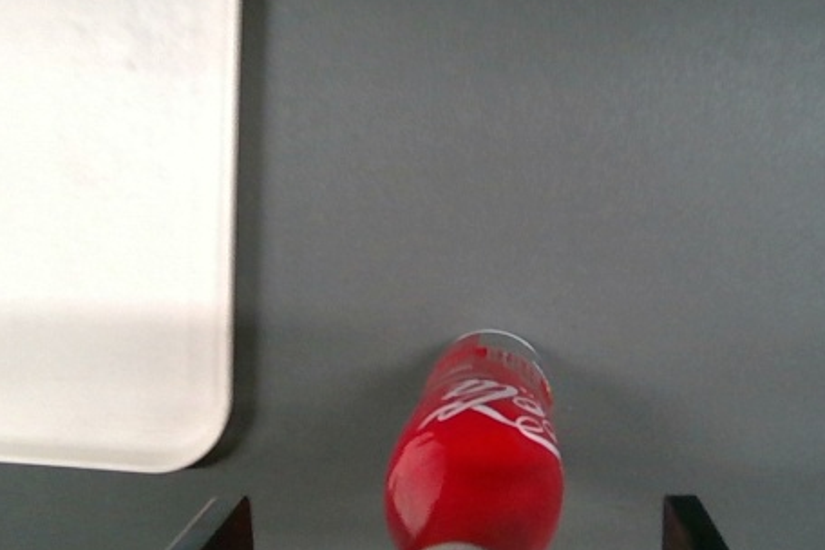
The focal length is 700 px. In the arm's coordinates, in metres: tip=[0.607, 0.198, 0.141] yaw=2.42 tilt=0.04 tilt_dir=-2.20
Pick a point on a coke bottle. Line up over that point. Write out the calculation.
Coke bottle: at (469, 512)
Going straight down, the gripper lands at: (449, 509)
Gap right in the image ≈ 0.005 m
Gap up in the image ≈ -0.004 m
Image right, in the arm's axes = (cos(yaw), sin(yaw)) = (cos(2.42), sin(2.42)) = (-0.751, 0.661)
Image up, in the arm's axes = (-sin(yaw), cos(yaw)) = (-0.661, -0.751)
Move = gap right × image right + gap up × image up = 0.005 × (-0.751, 0.661) + (-0.004) × (-0.661, -0.751) = (-0.001, 0.006) m
New position = tip + move = (0.607, 0.198) + (-0.001, 0.006) = (0.606, 0.204) m
Distance to move = √((-0.001)² + 0.006²) = 0.006 m
Already lined up (within 0.02 m)? 0.006 < 0.02, so yes
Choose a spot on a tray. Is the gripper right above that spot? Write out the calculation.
Tray: at (58, 143)
Going straight down, the gripper lands at: (449, 509)
Gap right in the image ≈ -0.179 m
Gap up in the image ≈ 0.099 m
Image right, in the arm's axes = (cos(yaw), sin(yaw)) = (cos(2.42), sin(2.42)) = (-0.751, 0.661)
Image up, in the arm's axes = (-sin(yaw), cos(yaw)) = (-0.661, -0.751)
Move = gap right × image right + gap up × image up = -0.179 × (-0.751, 0.661) + 0.099 × (-0.661, -0.751) = (0.069, -0.193) m
New position = tip + move = (0.607, 0.198) + (0.069, -0.193) = (0.676, 0.005) m
Distance to move = √(0.069² + (-0.193)²) = 0.205 m
Lined up (within 0.02 m)? 0.205 ≥ 0.02, so no
